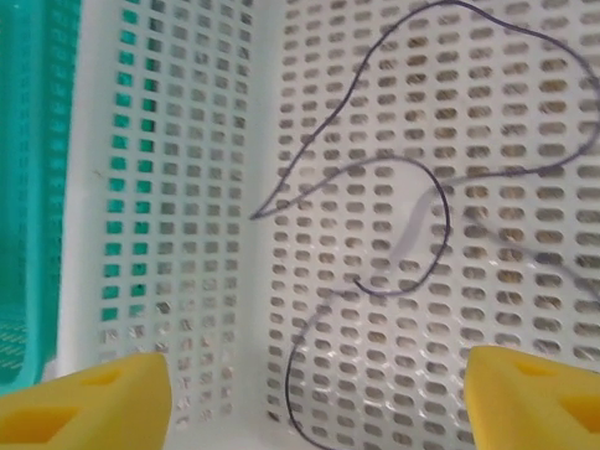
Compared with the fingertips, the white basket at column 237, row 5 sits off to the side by 1.7 in to the left.
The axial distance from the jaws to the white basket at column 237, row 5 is 9.1 in.
